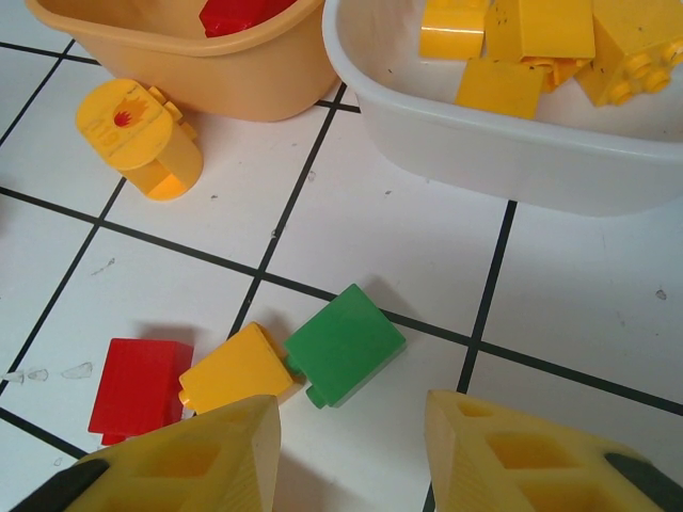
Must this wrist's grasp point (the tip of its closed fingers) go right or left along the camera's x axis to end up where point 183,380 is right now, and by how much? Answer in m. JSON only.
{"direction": "left", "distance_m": 0.066}

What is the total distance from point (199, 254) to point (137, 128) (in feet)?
0.219

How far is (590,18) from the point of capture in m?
0.173

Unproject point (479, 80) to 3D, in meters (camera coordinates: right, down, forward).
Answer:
(0.057, -0.074, 0.173)

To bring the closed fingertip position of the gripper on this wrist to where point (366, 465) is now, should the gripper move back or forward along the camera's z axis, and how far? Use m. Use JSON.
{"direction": "forward", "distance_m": 0.067}

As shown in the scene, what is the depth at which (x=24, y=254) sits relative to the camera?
225 millimetres

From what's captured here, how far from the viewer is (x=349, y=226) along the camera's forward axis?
198 millimetres

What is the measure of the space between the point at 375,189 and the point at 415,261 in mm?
42

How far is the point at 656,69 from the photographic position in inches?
7.03

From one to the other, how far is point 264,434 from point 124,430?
0.118 m

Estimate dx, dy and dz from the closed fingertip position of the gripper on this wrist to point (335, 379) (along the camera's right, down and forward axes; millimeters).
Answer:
(-4, 11, 66)

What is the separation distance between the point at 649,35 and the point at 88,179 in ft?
0.916

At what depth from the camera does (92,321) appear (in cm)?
20.3

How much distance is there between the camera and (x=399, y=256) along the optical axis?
18.8 cm

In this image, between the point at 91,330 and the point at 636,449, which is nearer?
the point at 636,449

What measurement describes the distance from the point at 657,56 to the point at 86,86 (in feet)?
1.007

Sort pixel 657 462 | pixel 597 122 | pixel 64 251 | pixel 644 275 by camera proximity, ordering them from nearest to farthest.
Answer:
1. pixel 657 462
2. pixel 644 275
3. pixel 597 122
4. pixel 64 251

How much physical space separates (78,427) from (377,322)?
14.1cm

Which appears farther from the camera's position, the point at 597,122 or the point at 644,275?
the point at 597,122

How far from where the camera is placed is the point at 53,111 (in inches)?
10.31

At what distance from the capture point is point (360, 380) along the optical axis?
158 mm

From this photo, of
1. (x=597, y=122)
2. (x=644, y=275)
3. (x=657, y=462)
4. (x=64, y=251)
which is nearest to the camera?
(x=657, y=462)

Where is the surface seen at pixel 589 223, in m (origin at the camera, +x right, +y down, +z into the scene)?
(0.106, -0.016, 0.179)

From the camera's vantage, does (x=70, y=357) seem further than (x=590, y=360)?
Yes

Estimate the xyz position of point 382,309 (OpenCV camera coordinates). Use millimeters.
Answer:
(18, 21, 181)

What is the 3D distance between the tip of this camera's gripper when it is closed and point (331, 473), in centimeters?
8.3

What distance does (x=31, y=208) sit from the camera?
236 mm
